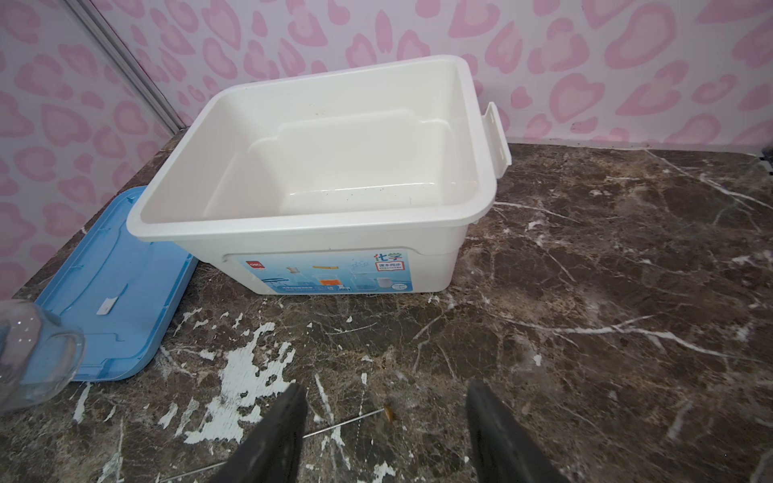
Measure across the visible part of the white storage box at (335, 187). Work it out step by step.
Physical size ≈ 34.8 cm
Opposite edges: (127, 219), (509, 162)
Size in pixels = √((509 − 127)² + (219 − 162)²) = 386 px
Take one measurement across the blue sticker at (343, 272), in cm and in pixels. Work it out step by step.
Physical size ≈ 17.9 cm
Opposite edges: (255, 276), (409, 270)
Size in pixels = √((409 − 255)² + (276 − 270)²) = 154 px
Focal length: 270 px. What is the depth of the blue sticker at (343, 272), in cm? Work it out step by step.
Distance from the camera = focal length × physical size ÷ size in pixels = 270 × 17.9 ÷ 154 = 31.4 cm
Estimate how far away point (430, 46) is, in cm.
43.2
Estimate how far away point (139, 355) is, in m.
0.36
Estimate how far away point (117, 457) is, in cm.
29.9
